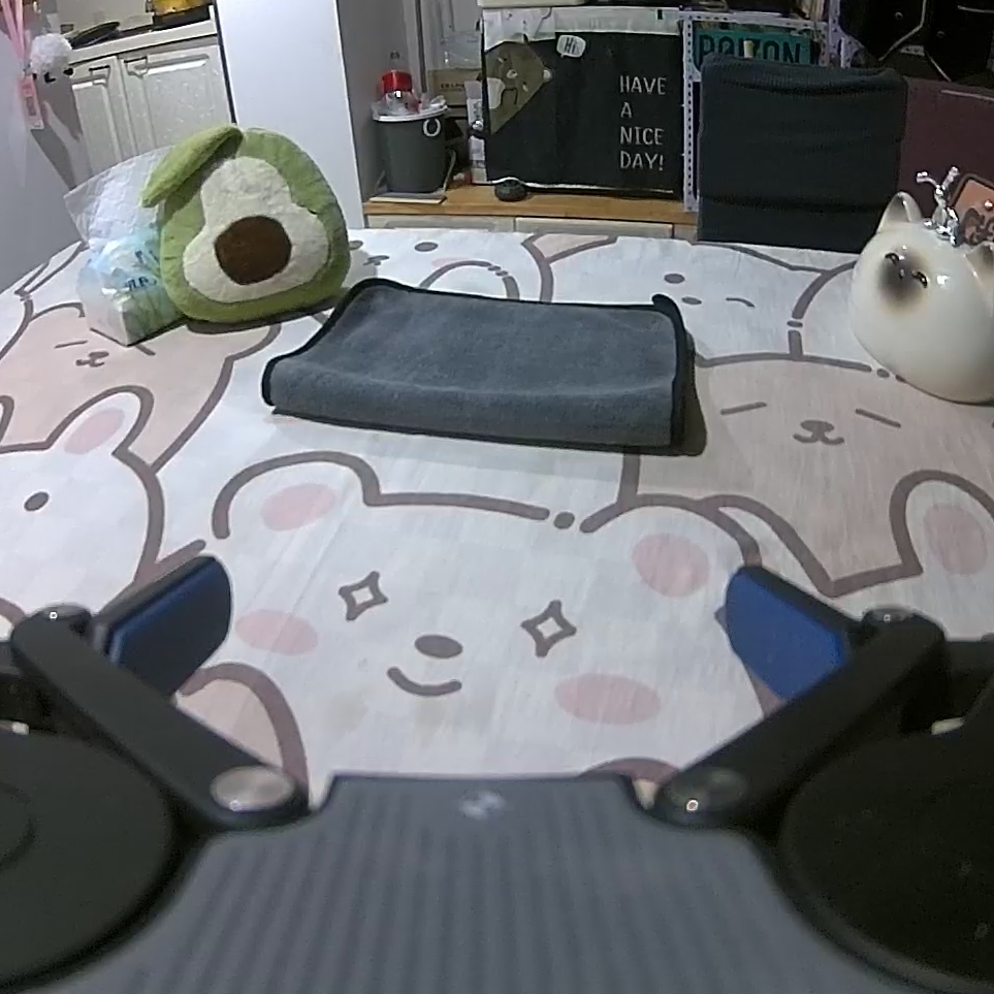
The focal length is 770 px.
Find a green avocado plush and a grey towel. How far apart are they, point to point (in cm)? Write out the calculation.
Green avocado plush: pixel (254, 237), depth ~ 65.5 cm
Grey towel: pixel (404, 358), depth ~ 59.1 cm
Offset in the image plane ~ 18.1 cm
Depth offset = 65.5 - 59.1 = 6.4 cm
Distance = sqrt(offset in the image plane**2 + depth offset**2) = sqrt(18.1**2 + 6.4**2) = 19.2 cm
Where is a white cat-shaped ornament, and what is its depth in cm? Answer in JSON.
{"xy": [942, 312], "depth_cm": 48.5}
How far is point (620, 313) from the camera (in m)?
0.634
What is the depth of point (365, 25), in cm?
228.2
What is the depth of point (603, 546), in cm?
42.4
